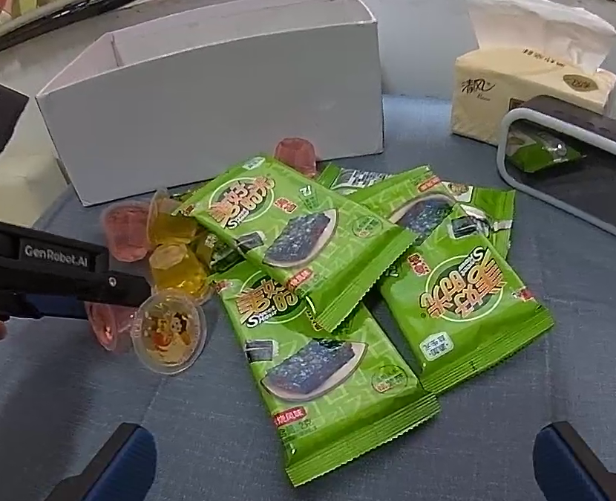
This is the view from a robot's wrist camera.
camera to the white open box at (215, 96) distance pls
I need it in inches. 13.6 in.
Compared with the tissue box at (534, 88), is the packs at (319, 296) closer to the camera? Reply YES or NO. YES.
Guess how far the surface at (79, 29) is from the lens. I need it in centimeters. 63.4 cm.
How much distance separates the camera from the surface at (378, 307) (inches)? 10.2 in.
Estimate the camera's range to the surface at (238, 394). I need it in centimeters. 23.3 cm.
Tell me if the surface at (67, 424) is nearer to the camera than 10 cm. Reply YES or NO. NO.
